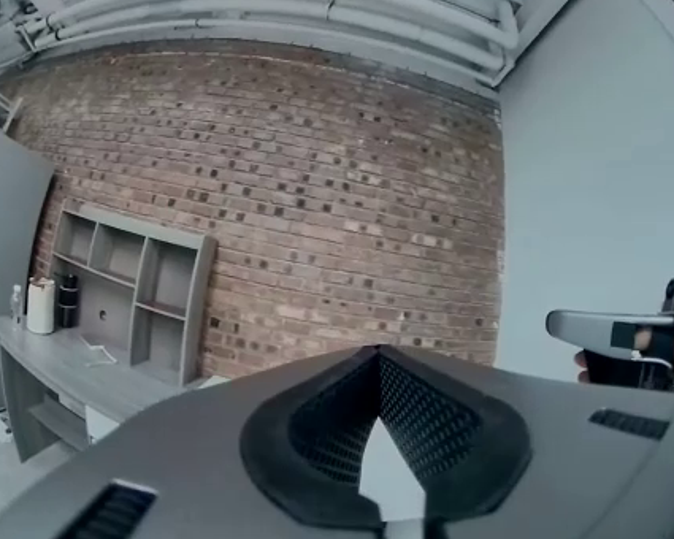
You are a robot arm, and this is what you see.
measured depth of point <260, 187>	1011 mm.
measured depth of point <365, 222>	1026 mm.
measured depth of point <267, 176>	1013 mm.
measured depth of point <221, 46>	1021 mm.
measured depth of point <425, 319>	1022 mm.
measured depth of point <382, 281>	1020 mm.
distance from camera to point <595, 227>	580 mm.
